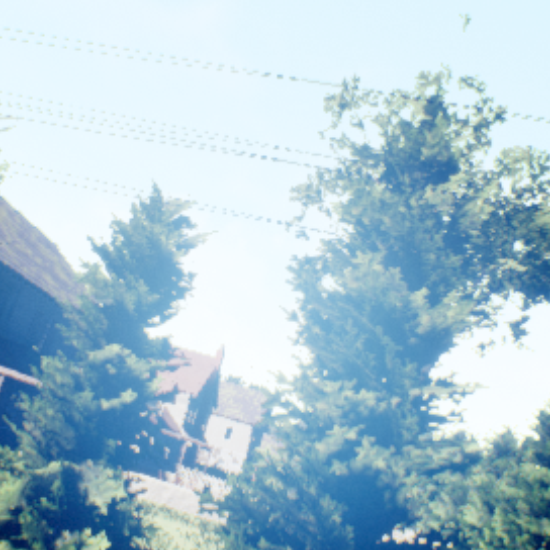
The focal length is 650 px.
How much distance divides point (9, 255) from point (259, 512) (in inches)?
700

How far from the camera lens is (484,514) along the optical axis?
56963 mm

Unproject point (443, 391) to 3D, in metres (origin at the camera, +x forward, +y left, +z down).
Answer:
(11.63, -2.90, 2.01)

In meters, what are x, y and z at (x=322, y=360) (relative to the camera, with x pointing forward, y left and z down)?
(12.47, -0.85, 1.62)

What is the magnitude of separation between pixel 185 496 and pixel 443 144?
2073 centimetres

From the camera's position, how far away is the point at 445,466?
12.4 metres

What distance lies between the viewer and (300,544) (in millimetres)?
12361

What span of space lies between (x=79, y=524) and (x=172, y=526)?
1207cm

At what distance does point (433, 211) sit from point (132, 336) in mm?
6717

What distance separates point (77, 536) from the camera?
11607 millimetres

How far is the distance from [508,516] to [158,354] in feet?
157

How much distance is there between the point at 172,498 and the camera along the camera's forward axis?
93.6ft

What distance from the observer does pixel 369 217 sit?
43.3ft

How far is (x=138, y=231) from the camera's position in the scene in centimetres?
1324

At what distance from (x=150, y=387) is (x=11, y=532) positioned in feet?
11.7

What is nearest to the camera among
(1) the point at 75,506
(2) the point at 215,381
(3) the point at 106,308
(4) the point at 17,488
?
(4) the point at 17,488

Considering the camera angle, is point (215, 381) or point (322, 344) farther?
point (215, 381)

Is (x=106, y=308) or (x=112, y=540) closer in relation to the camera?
(x=112, y=540)

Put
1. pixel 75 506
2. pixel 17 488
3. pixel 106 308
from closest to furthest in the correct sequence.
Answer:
pixel 17 488 < pixel 75 506 < pixel 106 308

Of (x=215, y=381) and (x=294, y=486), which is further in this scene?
(x=215, y=381)

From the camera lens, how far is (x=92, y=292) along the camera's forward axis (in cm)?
1357

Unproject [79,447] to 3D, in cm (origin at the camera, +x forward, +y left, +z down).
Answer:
(1233, 377, 329)

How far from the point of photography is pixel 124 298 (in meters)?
13.2
